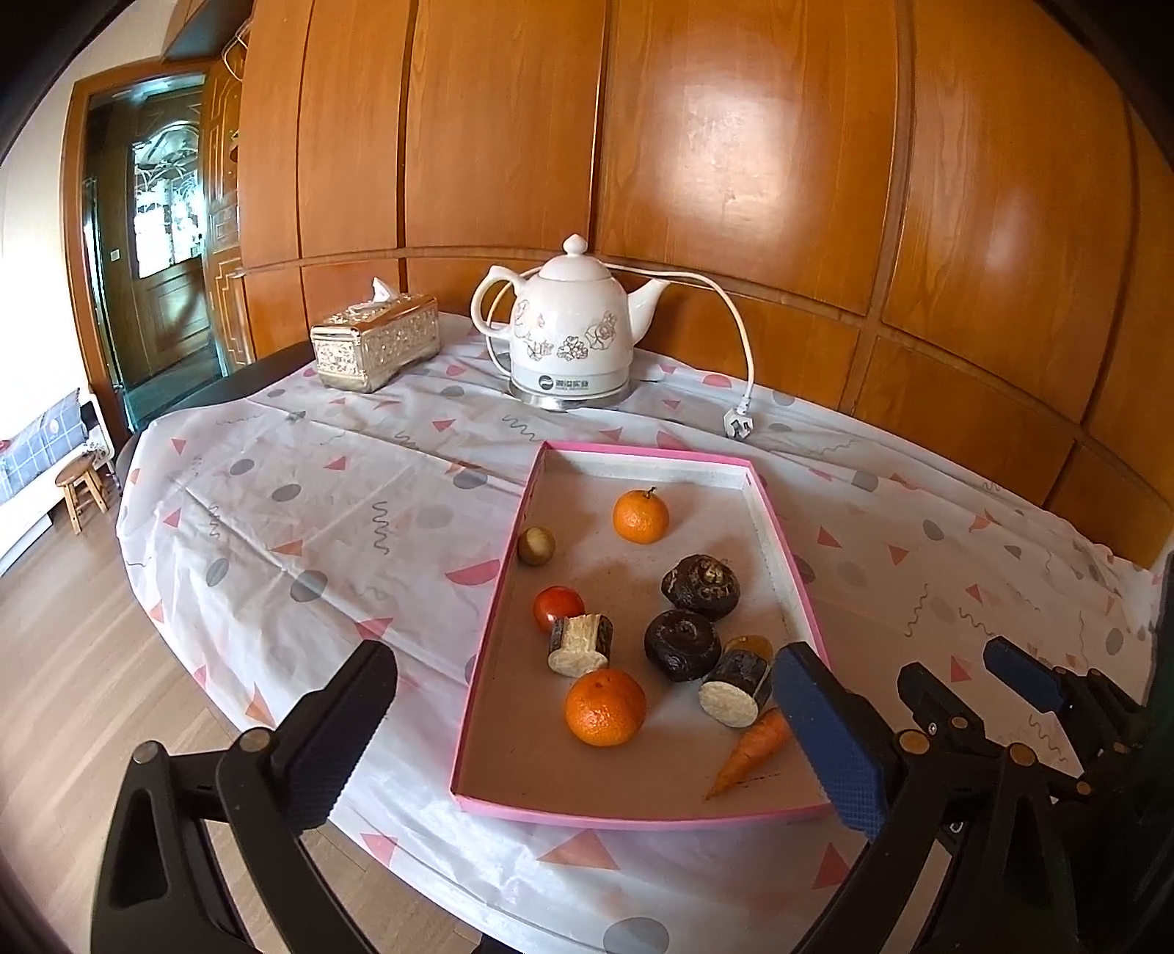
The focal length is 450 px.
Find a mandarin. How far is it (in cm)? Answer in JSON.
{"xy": [606, 707], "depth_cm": 18.7}
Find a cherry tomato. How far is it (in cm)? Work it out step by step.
Pixel: (556, 605)
Edge pixels: (533, 617), (578, 593)
Span in pixels = √((578 − 533)² + (617 − 593)²) = 51 px
Actual span ≈ 2.9 cm
Distance = focal length × actual span / span in pixels = 450 × 2.9 / 51 = 25.6 cm
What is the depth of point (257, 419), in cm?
47.6
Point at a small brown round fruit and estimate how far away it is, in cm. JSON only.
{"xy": [536, 547], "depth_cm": 28.8}
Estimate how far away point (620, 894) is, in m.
0.144
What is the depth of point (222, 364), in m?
1.987
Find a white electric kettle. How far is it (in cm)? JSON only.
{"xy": [569, 330], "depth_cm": 45.1}
